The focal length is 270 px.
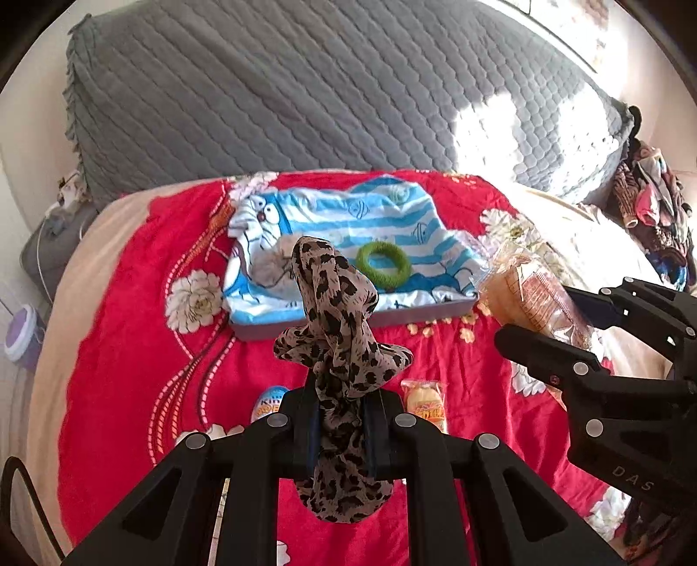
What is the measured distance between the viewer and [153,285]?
0.315 meters

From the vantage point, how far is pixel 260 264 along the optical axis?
1.107 feet

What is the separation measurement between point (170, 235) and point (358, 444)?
449 millimetres

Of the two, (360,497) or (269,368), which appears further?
(269,368)

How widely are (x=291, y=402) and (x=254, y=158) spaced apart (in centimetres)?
61.7

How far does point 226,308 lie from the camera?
0.266 meters

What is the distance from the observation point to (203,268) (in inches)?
13.65

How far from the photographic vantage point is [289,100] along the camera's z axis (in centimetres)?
46.6

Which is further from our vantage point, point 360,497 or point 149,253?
point 149,253

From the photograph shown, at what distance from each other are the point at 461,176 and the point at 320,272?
2.063ft

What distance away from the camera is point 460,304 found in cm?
31.7

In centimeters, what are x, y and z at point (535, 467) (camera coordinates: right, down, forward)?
(21.2, 19.0, 19.9)

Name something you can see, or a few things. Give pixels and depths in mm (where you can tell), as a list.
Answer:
- leopard-print scarf (338, 343): 86 mm
- blue-and-white striped cloth (391, 218): 437 mm
- green ring (384, 264)
- red floral bedspread (130, 327): 274 mm

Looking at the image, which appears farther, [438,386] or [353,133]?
[353,133]

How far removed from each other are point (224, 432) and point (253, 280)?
192mm

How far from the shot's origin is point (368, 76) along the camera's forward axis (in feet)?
1.487

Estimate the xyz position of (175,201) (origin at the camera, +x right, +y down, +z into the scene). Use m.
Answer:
(-0.340, -0.193, 0.438)

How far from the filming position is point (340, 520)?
3.33 inches
